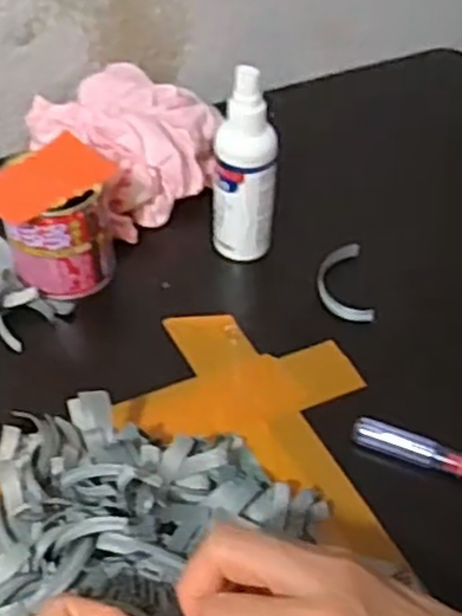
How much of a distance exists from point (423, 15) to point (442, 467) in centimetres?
47.6

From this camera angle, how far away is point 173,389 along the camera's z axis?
0.501 meters

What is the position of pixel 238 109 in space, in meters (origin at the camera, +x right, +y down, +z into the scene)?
(0.005, -0.115, 0.513)

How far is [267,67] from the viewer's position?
2.397ft

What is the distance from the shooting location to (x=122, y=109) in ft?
1.948

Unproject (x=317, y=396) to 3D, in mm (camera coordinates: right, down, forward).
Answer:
(54, 57, 495)

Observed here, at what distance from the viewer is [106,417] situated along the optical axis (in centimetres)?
43.4

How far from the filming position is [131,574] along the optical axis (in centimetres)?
39.8

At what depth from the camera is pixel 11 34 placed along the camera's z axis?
2.003ft

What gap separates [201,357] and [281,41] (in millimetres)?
329

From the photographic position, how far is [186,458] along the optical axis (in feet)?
1.367

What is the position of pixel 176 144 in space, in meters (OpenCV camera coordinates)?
(-0.037, -0.109, 0.595)

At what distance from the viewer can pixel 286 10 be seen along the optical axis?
70.6 cm

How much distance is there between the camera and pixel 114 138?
1.927 feet
